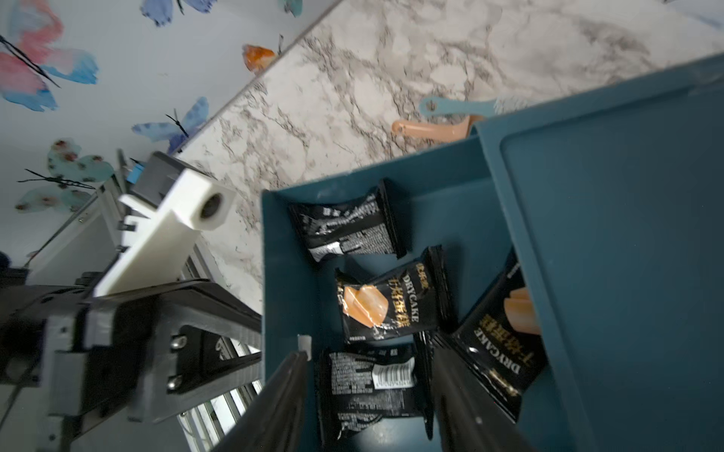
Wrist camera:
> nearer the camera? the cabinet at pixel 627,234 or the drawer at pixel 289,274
The cabinet.
